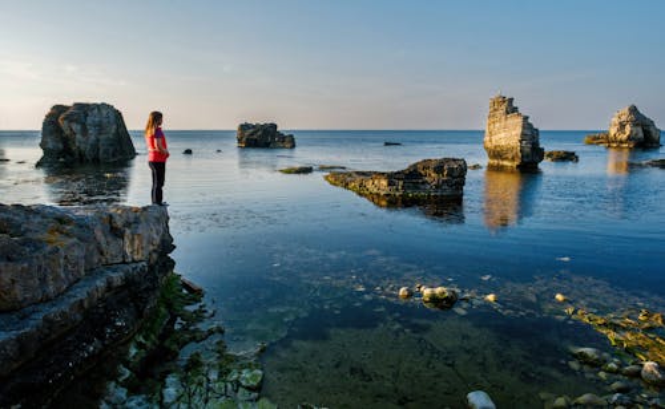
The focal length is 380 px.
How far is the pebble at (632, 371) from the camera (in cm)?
666.8
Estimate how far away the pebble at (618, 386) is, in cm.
625.6
